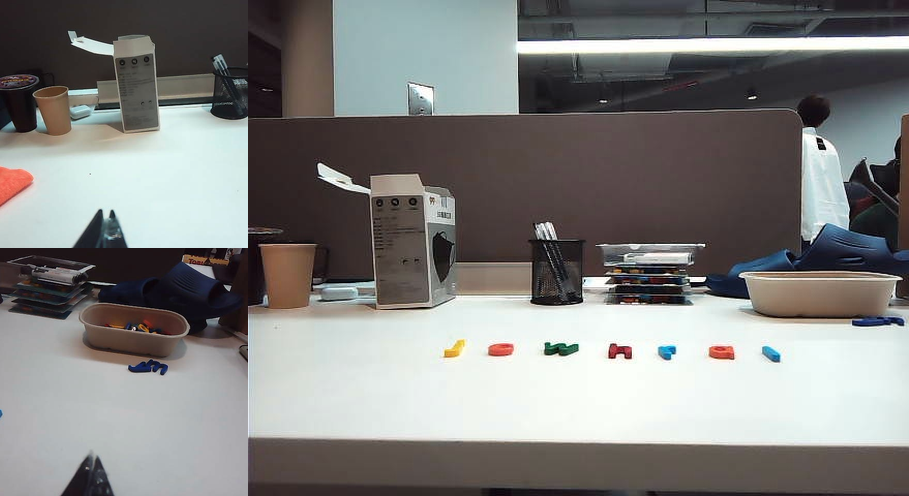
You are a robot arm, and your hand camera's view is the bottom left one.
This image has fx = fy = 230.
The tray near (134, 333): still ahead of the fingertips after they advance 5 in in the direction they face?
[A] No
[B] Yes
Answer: B
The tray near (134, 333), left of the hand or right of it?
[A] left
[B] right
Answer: B
